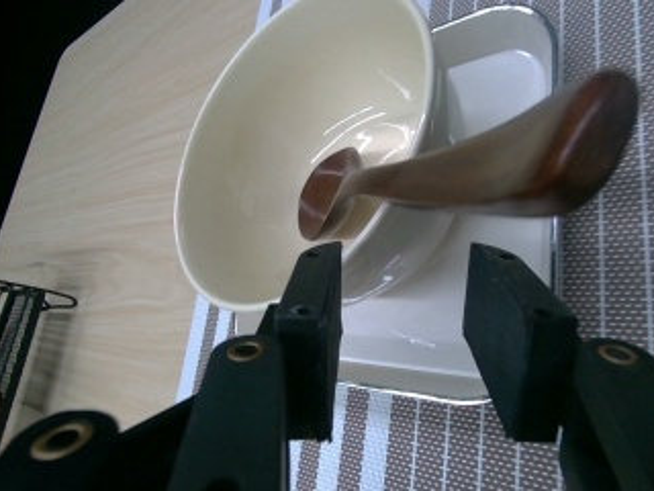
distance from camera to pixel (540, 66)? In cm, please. 16.8 centimeters
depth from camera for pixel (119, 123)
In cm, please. 46.3 centimeters
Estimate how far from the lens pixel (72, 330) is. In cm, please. 39.4 centimeters
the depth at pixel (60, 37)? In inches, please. 33.1 inches
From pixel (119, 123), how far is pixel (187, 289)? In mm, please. 253 millimeters
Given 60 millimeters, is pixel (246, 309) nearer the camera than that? no
